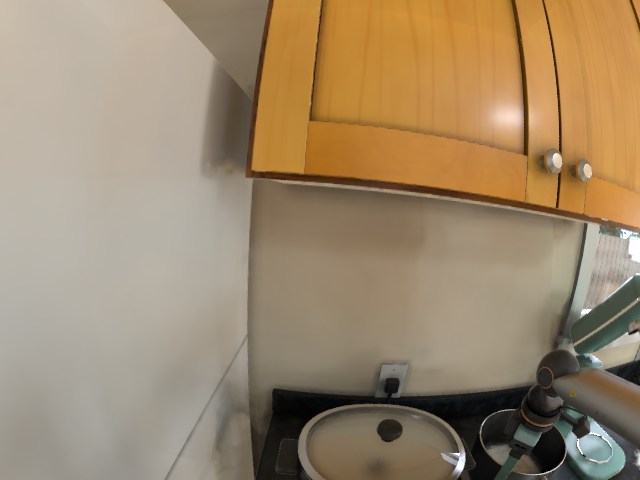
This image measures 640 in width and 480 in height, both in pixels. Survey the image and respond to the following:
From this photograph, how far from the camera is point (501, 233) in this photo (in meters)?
0.63

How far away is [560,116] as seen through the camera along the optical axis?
0.28 m

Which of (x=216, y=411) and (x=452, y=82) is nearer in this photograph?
(x=452, y=82)

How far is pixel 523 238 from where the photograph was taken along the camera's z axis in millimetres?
629

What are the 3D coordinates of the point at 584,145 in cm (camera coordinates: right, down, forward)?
(37.3, -13.3, 28.5)

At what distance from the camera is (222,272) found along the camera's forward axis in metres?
0.45

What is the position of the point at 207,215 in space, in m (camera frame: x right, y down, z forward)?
(-0.149, -0.033, 0.374)

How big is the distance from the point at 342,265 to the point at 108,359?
52.5 centimetres

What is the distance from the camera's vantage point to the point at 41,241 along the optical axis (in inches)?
4.54

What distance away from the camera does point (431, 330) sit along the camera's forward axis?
0.67 meters

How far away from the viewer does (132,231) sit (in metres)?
0.21

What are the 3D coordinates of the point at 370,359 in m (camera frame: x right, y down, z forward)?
(0.126, 0.297, 0.689)

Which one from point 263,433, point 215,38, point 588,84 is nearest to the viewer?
point 588,84

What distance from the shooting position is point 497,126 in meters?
0.30

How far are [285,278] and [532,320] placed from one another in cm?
68.9

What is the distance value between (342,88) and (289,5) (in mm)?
130

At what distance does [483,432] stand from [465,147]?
0.59 meters

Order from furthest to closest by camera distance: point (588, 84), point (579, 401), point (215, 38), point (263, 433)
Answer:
point (263, 433)
point (215, 38)
point (588, 84)
point (579, 401)

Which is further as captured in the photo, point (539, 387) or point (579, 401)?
point (539, 387)

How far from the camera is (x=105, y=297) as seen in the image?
0.18 meters

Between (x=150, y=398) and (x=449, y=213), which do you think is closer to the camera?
(x=150, y=398)

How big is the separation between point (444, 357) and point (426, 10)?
0.74 meters
